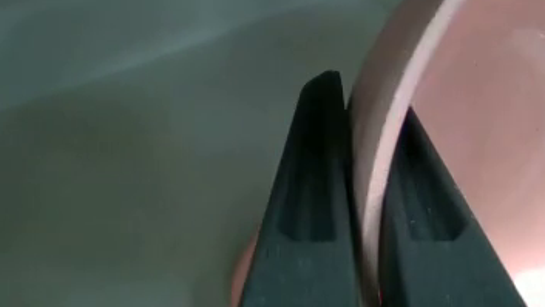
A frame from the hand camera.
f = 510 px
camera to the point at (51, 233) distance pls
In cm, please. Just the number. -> 39.1
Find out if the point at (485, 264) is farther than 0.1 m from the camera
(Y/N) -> N
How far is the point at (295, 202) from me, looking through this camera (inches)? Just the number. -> 3.3
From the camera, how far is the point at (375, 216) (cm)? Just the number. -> 8.4
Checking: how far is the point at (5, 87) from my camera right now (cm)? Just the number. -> 45.2
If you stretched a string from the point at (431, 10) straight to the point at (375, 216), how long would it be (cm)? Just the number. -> 3.6
